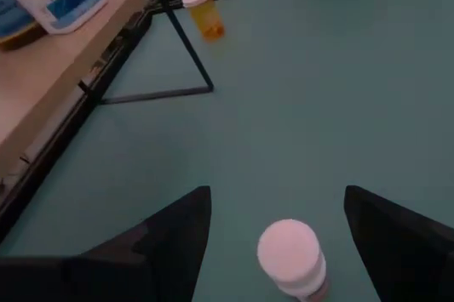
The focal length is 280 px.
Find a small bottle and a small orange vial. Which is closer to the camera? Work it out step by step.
Small bottle: pixel (290, 254), depth ≈ 13.8 cm
Small orange vial: pixel (209, 20), depth ≈ 41.9 cm
Compare the depths: 13.8 < 41.9
Answer: small bottle
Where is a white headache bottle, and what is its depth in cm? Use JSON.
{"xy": [60, 12], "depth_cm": 21.8}
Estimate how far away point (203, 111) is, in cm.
34.4
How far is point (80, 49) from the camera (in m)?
0.195
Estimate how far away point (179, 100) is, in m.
0.380
